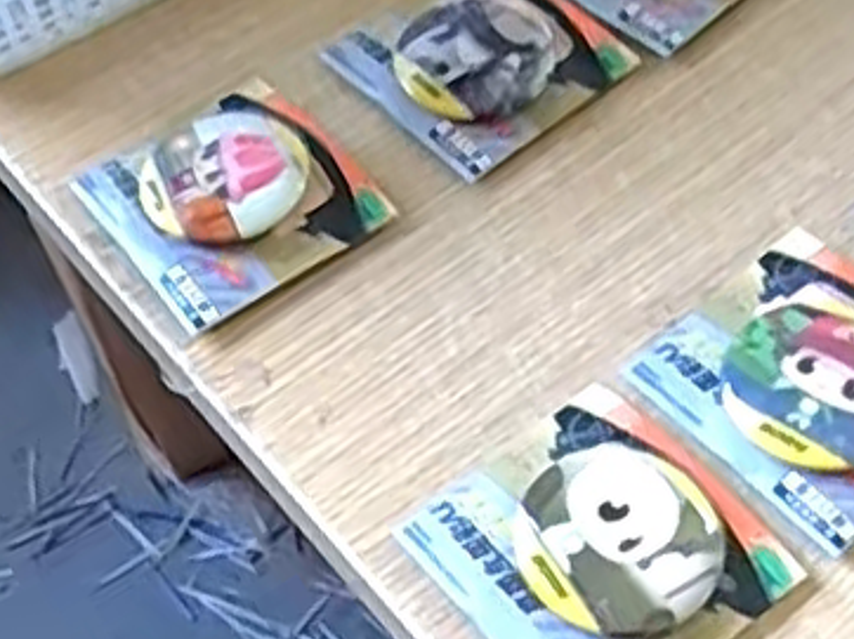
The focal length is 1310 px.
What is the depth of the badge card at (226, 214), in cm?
44.4
